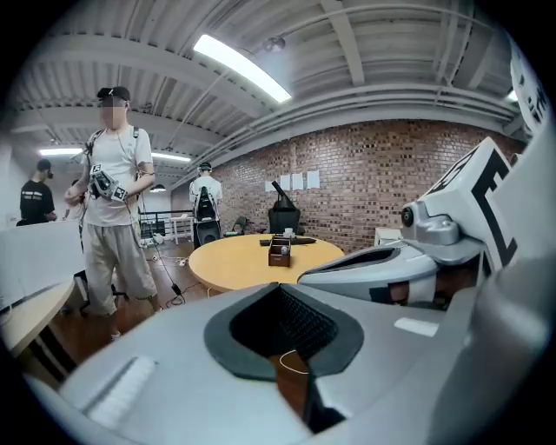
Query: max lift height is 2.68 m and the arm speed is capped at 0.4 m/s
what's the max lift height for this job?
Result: the max lift height is 2.68 m.
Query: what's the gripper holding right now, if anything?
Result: nothing that i can see
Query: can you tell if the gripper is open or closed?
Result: not clear from this view
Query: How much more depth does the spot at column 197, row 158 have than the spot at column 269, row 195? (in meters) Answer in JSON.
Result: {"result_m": 0.84}
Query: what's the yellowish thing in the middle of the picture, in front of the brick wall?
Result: it's a round table with a light wood or yellow top.
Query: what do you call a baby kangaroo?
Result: a joey
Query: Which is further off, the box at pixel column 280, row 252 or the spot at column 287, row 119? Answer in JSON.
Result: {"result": "spot at column 287, row 119"}
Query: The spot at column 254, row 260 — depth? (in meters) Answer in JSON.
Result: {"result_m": 0.68}
